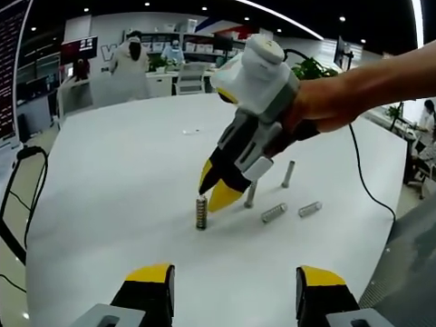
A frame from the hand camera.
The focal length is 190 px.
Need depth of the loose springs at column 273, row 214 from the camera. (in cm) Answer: Close to 30.1 cm.
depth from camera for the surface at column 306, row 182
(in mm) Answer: I'd say 399 mm.
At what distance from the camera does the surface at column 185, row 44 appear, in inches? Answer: Close to 191.7 in.
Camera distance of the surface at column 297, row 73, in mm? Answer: Roughly 820 mm from the viewpoint.
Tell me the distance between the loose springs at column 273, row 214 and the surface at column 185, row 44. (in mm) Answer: They're about 5924 mm apart.
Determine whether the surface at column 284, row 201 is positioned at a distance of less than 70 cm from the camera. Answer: yes
